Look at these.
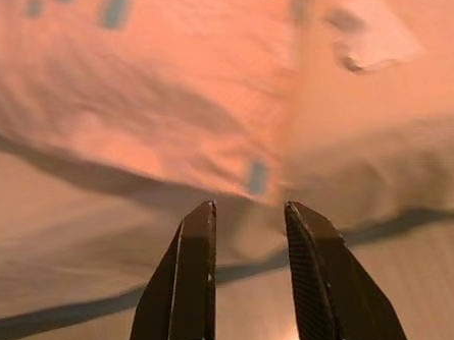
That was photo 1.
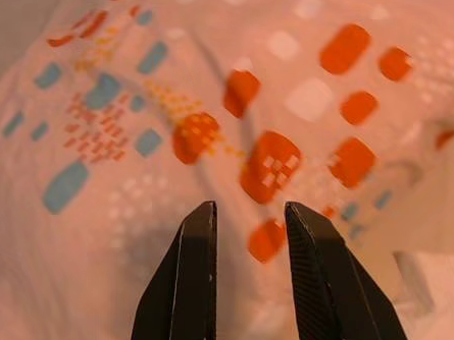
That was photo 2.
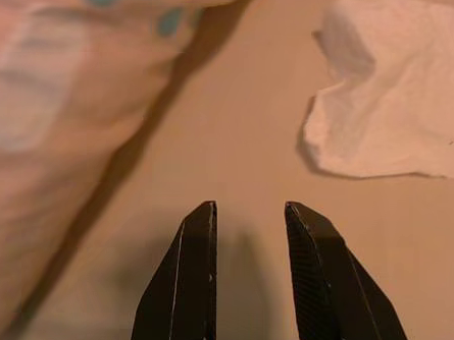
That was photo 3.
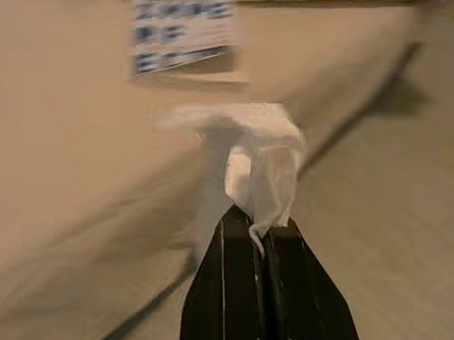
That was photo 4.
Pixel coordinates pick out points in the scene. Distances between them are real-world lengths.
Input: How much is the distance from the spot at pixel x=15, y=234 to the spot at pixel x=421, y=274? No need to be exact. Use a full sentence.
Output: The spot at pixel x=15, y=234 and the spot at pixel x=421, y=274 sit about 742 mm from each other.
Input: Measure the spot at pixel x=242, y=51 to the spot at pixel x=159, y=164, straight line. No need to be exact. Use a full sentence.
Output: The spot at pixel x=242, y=51 and the spot at pixel x=159, y=164 sit about 199 mm from each other.
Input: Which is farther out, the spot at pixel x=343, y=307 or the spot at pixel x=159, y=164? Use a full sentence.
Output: Out of the spot at pixel x=343, y=307 and the spot at pixel x=159, y=164, the one further from the camera is the spot at pixel x=159, y=164.
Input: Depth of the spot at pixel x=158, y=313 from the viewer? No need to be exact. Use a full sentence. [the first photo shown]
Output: The range from the camera to the spot at pixel x=158, y=313 is 74 mm.
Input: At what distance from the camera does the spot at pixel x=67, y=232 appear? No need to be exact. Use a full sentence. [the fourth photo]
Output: The camera's distance to the spot at pixel x=67, y=232 comes out to 426 mm.
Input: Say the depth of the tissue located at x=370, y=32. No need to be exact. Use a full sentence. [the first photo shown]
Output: The tissue located at x=370, y=32 lies at roughly 555 mm from the camera.
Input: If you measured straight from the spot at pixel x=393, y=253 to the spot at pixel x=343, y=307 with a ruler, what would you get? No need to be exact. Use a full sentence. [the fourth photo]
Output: From the spot at pixel x=393, y=253 to the spot at pixel x=343, y=307 it is 845 mm.
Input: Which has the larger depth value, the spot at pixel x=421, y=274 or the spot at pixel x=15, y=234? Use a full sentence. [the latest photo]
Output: As for the spot at pixel x=421, y=274 and the spot at pixel x=15, y=234, the farther away is the spot at pixel x=421, y=274.
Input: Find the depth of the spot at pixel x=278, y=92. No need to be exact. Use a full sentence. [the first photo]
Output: By my estimate, the spot at pixel x=278, y=92 is 410 mm from the camera.
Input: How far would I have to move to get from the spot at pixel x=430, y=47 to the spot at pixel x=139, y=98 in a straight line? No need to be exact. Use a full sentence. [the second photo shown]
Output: The actual distance between the spot at pixel x=430, y=47 and the spot at pixel x=139, y=98 is close to 193 mm.
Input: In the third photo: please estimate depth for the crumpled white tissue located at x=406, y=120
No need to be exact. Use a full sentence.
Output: From where the picture was taken, the crumpled white tissue located at x=406, y=120 is about 212 mm away.
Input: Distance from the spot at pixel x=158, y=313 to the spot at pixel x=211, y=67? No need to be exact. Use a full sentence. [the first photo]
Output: From the spot at pixel x=211, y=67 to the spot at pixel x=158, y=313 it is 338 mm.
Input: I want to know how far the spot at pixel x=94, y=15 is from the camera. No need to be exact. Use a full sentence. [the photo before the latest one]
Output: The spot at pixel x=94, y=15 is at a depth of 136 mm.
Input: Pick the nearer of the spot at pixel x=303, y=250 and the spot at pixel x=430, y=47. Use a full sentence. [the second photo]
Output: Of the spot at pixel x=303, y=250 and the spot at pixel x=430, y=47, the lower depth value goes to the spot at pixel x=303, y=250.
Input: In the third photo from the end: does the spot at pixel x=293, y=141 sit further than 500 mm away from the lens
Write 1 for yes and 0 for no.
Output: 0
